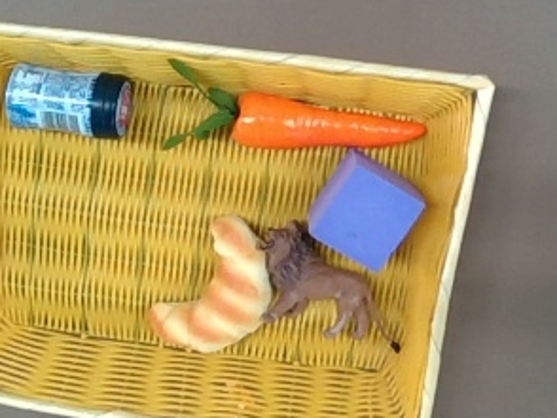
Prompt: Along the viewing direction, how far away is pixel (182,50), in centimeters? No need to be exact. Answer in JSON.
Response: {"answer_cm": 50}

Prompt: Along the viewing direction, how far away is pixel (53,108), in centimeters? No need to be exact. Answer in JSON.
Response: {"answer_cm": 53}

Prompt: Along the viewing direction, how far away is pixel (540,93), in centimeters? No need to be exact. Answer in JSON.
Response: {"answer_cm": 55}

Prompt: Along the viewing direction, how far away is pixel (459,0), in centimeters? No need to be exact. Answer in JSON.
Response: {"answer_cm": 54}

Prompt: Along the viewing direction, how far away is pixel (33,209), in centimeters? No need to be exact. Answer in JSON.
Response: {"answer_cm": 61}

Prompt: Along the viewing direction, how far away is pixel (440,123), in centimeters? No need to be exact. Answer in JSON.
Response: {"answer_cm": 55}

